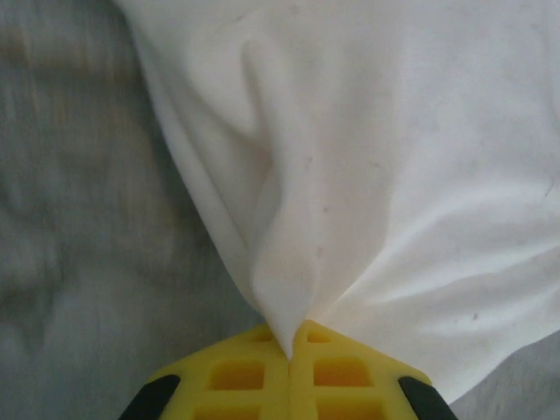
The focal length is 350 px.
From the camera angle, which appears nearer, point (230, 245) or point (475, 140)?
point (230, 245)

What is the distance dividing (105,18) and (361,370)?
3.86 inches

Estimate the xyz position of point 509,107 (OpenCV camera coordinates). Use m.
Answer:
(0.089, -0.040, 0.133)

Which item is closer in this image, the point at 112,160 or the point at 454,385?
the point at 112,160

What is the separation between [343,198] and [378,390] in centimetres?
5.3

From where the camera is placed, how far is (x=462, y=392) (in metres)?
0.126

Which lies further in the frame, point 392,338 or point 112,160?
point 392,338

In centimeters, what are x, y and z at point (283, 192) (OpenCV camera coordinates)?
(0.1, -0.4, 8.5)

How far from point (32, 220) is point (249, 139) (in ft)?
0.171

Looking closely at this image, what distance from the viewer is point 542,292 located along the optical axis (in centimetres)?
14.4

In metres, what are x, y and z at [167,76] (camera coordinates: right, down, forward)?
(-0.027, -0.032, 0.083)

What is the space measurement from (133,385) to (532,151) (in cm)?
16.2

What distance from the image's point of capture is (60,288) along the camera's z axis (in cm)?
8.0

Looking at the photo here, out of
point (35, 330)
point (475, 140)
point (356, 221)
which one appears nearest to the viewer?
point (35, 330)

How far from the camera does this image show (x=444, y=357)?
0.397 ft

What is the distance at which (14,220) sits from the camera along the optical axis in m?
0.075

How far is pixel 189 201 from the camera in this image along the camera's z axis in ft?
0.311

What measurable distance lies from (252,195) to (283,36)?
4.4 cm

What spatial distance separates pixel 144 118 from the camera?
0.289 ft

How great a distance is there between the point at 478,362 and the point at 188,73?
0.139 m

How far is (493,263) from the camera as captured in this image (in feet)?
0.429

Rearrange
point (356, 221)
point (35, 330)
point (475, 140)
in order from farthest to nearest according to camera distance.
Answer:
1. point (475, 140)
2. point (356, 221)
3. point (35, 330)

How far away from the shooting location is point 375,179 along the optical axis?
102mm
